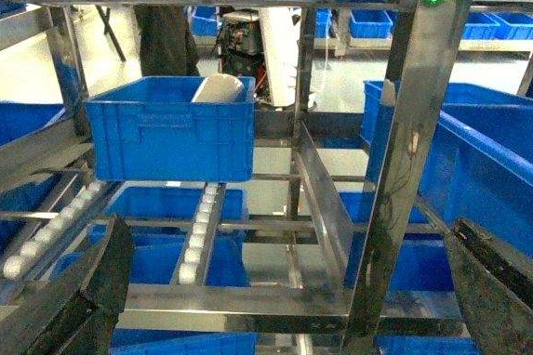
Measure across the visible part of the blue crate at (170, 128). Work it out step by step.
Actual size ≈ 30.6 cm
Opposite edges: (92, 128), (253, 129)
Size in pixels = √((253 − 92)² + (129 − 128)²) = 161 px
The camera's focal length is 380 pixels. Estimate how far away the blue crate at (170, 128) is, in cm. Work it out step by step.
Distance = focal length × actual size / size in pixels = 380 × 30.6 / 161 = 72.2 cm
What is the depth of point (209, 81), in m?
0.98
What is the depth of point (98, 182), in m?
0.75
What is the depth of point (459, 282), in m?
0.09
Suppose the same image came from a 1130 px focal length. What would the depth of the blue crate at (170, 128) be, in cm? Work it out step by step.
Distance = focal length × actual size / size in pixels = 1130 × 30.6 / 161 = 214.8 cm
